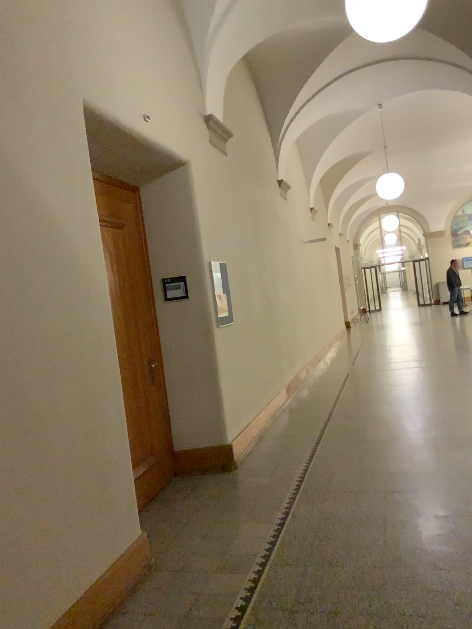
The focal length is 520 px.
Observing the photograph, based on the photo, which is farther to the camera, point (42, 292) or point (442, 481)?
point (442, 481)

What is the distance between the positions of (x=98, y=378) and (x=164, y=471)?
1.94 metres

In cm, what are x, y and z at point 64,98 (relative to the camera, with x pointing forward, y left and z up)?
(271, 89, 109)

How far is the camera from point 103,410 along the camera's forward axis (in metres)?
2.73

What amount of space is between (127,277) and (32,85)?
6.28 ft

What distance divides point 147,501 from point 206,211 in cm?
250

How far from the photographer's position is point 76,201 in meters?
2.70

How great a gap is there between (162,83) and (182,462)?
3.13 m

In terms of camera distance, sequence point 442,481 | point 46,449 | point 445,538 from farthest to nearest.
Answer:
point 442,481 > point 445,538 > point 46,449

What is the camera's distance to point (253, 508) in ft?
11.9

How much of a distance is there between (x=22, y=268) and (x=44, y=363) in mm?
432

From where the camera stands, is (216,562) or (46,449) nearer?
(46,449)

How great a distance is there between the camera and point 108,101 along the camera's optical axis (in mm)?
3205

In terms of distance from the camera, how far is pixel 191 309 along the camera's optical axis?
452 centimetres

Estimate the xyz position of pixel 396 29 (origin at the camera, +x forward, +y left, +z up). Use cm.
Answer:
(312, -96, 166)

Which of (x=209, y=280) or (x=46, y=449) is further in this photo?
(x=209, y=280)

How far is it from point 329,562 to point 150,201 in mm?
3068

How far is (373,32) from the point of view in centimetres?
316

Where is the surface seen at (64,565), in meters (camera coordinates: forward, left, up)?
(2.30, 0.75, -1.14)

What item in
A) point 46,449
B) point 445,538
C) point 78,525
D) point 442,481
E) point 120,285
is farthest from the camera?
point 120,285

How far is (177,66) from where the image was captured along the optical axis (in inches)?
175

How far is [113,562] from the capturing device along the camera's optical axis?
2650mm

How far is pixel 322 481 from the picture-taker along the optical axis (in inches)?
155
